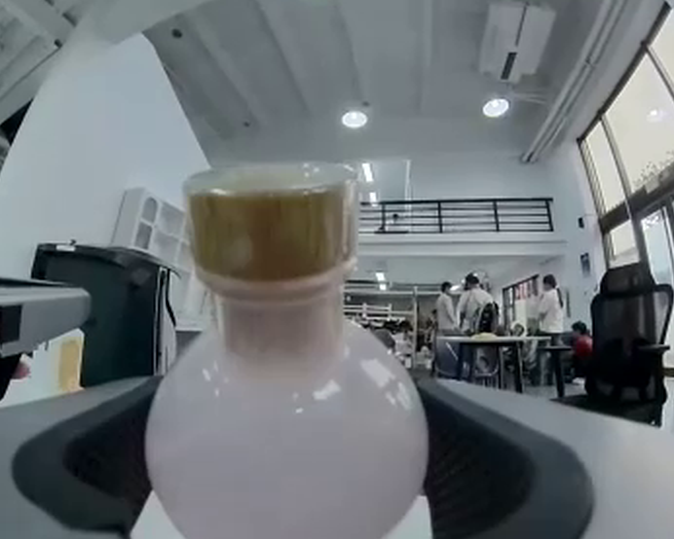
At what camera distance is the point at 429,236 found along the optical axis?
6.497 m

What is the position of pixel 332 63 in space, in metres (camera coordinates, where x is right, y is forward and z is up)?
(0.028, 5.181, 4.208)

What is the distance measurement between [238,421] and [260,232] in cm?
3.8

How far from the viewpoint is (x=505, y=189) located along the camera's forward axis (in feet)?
20.892

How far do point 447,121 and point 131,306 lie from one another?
7310mm

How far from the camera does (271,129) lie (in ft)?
22.472

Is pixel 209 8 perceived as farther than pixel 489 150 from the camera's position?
No

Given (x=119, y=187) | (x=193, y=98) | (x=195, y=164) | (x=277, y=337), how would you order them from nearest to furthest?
(x=277, y=337)
(x=119, y=187)
(x=195, y=164)
(x=193, y=98)

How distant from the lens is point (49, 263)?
985mm

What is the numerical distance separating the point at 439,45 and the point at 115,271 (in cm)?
626.1

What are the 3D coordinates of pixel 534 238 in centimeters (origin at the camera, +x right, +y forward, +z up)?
(444.5, 612.6, 59.8)

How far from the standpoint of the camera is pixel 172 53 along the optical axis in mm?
4252

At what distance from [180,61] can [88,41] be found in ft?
15.657

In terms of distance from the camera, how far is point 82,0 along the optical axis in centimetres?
98.3

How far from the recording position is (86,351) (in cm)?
100.1

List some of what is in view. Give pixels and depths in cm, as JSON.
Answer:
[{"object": "bottle", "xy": [285, 434], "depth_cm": 5.4}]

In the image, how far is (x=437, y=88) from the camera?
18.298ft

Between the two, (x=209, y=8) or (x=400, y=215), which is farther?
(x=400, y=215)
